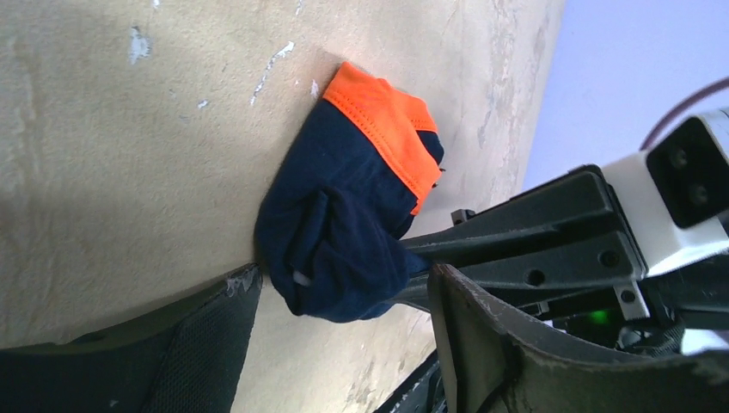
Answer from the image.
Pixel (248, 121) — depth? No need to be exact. 130 mm
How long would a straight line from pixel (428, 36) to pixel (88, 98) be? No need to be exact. 197 mm
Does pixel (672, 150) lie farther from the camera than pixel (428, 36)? no
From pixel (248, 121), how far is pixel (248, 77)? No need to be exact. 15 mm
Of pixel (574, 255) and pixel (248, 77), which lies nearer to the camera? pixel (248, 77)
